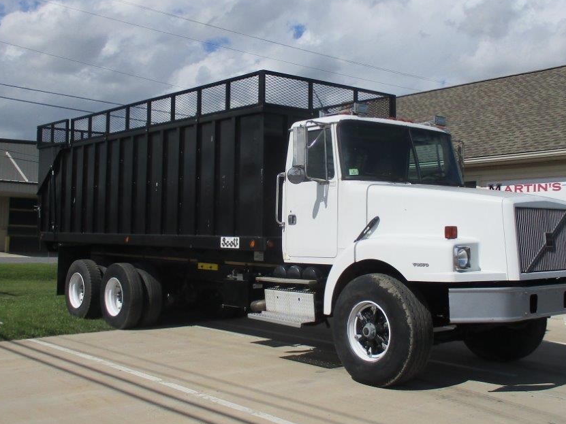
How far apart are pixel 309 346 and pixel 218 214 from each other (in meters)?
2.25

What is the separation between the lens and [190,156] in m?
10.5

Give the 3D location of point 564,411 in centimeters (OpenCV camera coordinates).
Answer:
(256, 182, 667)

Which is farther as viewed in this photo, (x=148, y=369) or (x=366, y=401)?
(x=148, y=369)

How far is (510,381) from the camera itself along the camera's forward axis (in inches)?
314

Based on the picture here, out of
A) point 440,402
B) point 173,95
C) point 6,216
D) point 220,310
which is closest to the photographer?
point 440,402

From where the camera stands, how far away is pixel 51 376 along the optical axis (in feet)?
26.4

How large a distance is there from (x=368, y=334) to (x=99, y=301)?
628 cm

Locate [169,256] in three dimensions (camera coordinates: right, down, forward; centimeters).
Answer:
(-175, 68, 1138)

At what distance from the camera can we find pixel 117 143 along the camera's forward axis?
12.2m

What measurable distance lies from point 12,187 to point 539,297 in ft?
113

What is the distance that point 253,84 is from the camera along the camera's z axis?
9.41 metres

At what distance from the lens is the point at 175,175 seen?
1080 cm

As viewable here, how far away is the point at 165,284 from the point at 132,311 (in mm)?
690

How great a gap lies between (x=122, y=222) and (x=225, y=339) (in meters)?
2.73

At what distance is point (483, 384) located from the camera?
7790 millimetres

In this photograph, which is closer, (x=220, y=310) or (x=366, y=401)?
(x=366, y=401)

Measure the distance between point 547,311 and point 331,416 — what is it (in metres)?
2.48

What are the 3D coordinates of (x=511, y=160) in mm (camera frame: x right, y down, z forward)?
(4814, -1093, 15287)

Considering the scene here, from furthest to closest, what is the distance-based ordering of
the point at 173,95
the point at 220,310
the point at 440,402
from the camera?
the point at 220,310 > the point at 173,95 > the point at 440,402

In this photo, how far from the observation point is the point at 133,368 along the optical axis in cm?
850

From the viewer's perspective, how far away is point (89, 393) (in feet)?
23.8

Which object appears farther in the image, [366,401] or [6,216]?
[6,216]
